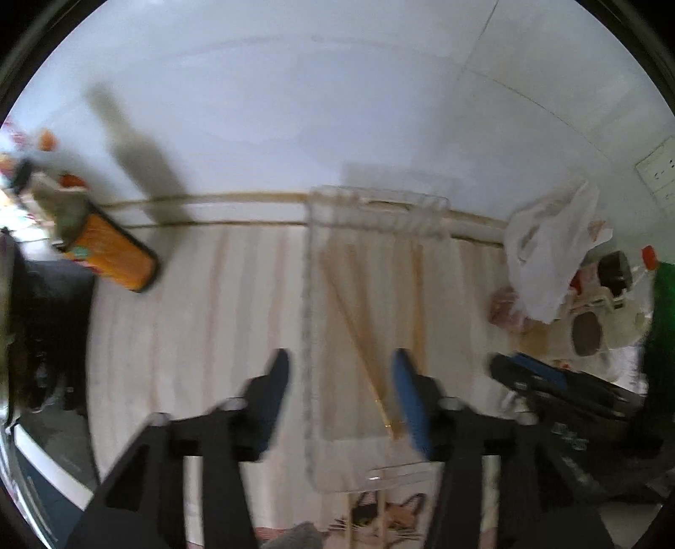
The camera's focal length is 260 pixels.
**Question:** please estimate depth for the surface at (445,438)
**Answer:** Maybe 6.7cm.

**Question:** Not the pixel distance, the real one: how far is the surface at (463,368) from the surface at (278,368)?
**Answer:** They're about 28.6cm apart.

**Question:** Say the depth of the surface at (278,368).
**Answer:** That's 10.2cm.

**Question:** Find the distance between the surface at (517,323) and the surface at (450,101).
**Answer:** 31.3cm or so.

**Question:** what's the real distance the surface at (445,438) to the surface at (332,131)
**Answer:** I get 22.2cm.

**Question:** Which is nearest the camera out of the surface at (332,131) and the surface at (463,368)?
**Answer:** The surface at (332,131) is in front.

